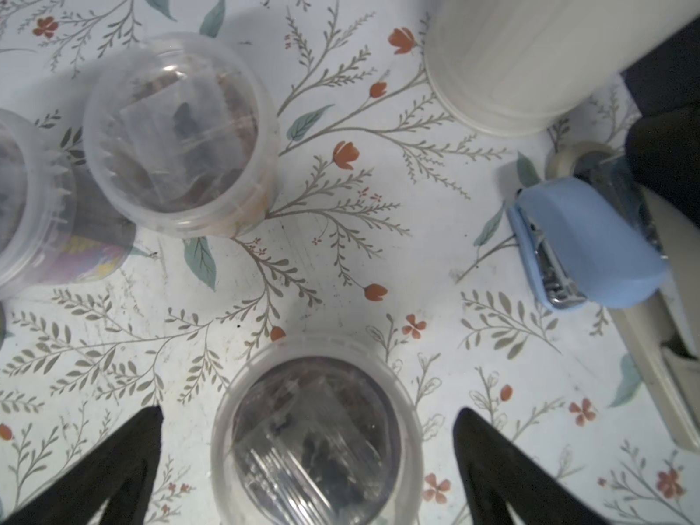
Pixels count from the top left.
<question>the depth at point 520,351?
[A] 17.1 centimeters
[B] 33.0 centimeters
[C] 8.9 centimeters
[D] 63.8 centimeters</question>
<answer>A</answer>
<question>Which is closer: point 591,381, point 594,273?
[A] point 594,273
[B] point 591,381</question>
<answer>A</answer>
<question>Which of point 390,20 and point 220,311 is the camera farther from?
[A] point 220,311
[B] point 390,20</question>
<answer>B</answer>
<question>Estimate how far from the lens point 565,361 is.
[A] 38.4 centimeters
[B] 11.6 centimeters
[C] 25.8 centimeters
[D] 17.3 centimeters</question>
<answer>D</answer>
<question>Depth of point 390,303 from the viewer?
[A] 16.6 centimeters
[B] 11.2 centimeters</question>
<answer>A</answer>
